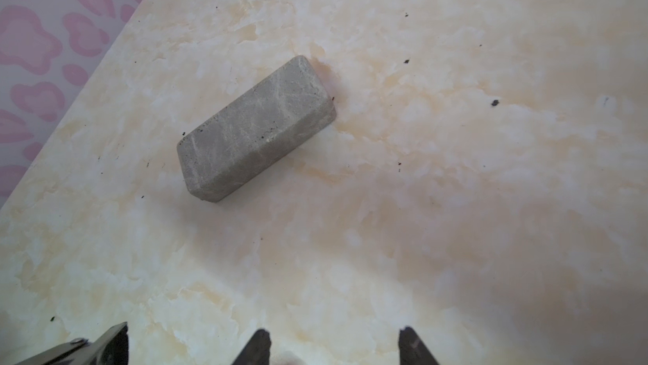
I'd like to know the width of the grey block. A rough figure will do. 7cm
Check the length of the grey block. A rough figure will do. 16cm
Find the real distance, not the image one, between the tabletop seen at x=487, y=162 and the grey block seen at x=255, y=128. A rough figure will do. 20cm
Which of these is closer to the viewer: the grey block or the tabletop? The tabletop
